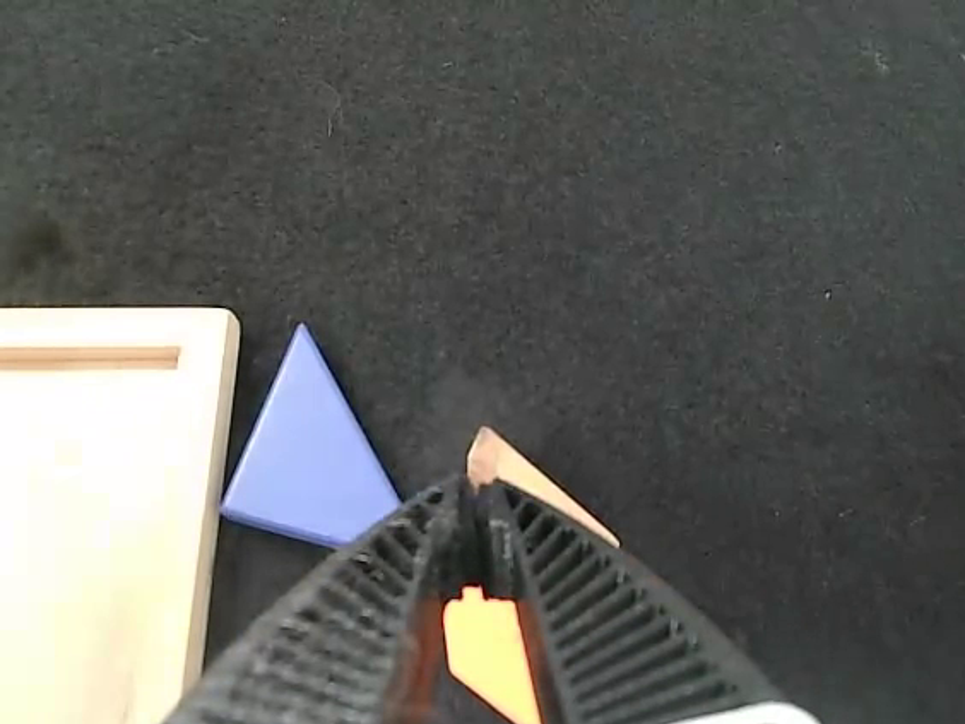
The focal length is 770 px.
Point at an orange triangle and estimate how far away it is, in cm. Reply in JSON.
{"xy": [485, 642], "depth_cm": 16.1}
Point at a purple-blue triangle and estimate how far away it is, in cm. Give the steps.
Position in the image: (310, 480)
Endpoints: (259, 418), (384, 473)
Apparent size = √((384 - 259)² + (473 - 418)²) = 137 px
Actual size ≈ 3.1 cm
Distance from the camera = focal length · actual size / apparent size = 770 · 3.1 / 137 = 17.4 cm
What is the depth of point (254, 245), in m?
0.201
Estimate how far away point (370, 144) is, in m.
0.214
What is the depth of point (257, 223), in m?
0.204
